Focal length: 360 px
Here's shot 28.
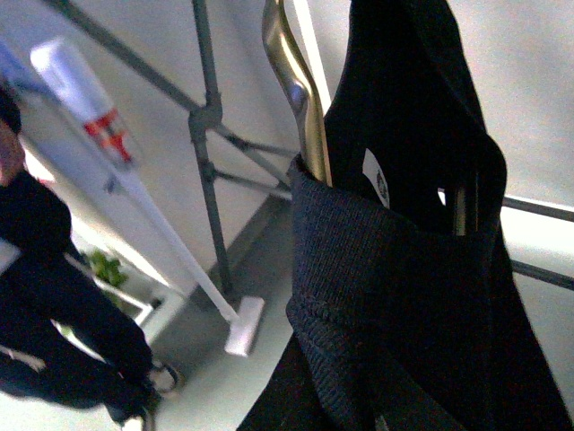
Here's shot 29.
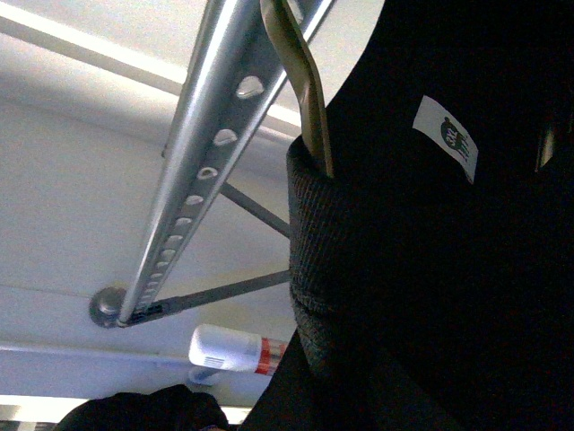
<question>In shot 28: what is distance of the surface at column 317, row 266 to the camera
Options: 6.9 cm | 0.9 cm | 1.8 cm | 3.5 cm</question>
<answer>6.9 cm</answer>
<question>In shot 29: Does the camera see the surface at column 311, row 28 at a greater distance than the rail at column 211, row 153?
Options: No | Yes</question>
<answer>No</answer>
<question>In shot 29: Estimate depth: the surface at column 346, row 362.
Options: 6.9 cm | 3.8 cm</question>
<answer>6.9 cm</answer>
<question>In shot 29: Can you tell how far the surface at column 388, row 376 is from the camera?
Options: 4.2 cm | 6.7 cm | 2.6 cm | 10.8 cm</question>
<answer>6.7 cm</answer>
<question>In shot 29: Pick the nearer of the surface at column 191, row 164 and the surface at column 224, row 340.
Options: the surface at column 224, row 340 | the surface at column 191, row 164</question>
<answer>the surface at column 191, row 164</answer>
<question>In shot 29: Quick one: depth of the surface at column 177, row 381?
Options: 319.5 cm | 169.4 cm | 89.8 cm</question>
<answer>89.8 cm</answer>
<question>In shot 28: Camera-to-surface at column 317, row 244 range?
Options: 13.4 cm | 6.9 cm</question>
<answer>6.9 cm</answer>
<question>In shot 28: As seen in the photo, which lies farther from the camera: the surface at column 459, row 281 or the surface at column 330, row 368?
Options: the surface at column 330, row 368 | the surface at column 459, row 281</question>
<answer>the surface at column 459, row 281</answer>
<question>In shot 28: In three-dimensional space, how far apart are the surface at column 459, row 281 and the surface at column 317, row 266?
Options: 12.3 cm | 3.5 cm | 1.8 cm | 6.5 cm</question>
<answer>6.5 cm</answer>
